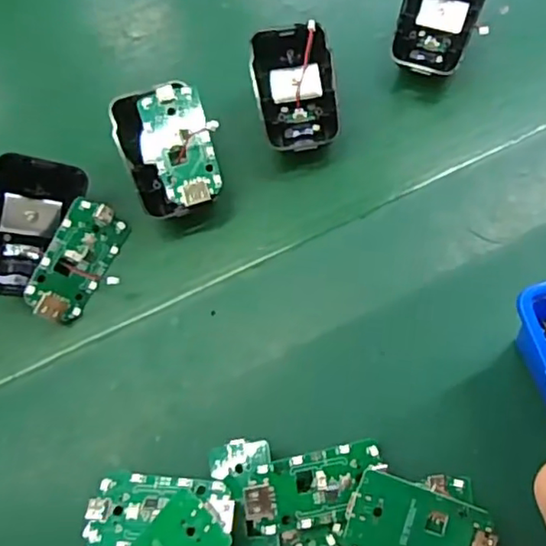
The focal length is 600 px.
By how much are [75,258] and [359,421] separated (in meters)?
0.167

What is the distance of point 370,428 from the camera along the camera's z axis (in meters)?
0.287

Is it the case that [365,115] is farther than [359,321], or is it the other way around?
[365,115]

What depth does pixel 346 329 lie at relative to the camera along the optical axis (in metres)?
0.308

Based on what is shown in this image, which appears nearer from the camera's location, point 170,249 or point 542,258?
point 542,258

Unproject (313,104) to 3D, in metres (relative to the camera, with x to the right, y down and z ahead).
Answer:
(0.025, -0.097, 0.345)

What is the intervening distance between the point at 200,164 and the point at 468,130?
0.511 feet

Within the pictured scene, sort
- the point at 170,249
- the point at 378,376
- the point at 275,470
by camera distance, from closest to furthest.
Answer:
the point at 275,470 < the point at 378,376 < the point at 170,249

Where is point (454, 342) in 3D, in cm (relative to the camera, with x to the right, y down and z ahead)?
(9.4, 3.5, 29.9)

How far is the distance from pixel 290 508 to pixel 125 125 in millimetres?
207

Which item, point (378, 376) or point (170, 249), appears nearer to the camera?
point (378, 376)

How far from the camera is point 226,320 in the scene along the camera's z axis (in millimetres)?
313

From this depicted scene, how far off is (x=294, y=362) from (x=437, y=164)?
13.9cm

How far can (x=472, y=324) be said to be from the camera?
30.1cm

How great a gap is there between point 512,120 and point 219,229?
0.183m

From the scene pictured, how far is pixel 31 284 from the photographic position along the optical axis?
0.319m

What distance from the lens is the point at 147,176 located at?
341 millimetres

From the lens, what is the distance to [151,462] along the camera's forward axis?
0.949 feet

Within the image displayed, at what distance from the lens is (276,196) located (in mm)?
342

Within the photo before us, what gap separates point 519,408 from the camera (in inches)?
11.07

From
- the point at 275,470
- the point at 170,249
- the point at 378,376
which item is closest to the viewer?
the point at 275,470

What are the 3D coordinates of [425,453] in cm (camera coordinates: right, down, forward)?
(7.3, 8.5, 28.0)

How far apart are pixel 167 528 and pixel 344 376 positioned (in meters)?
0.103
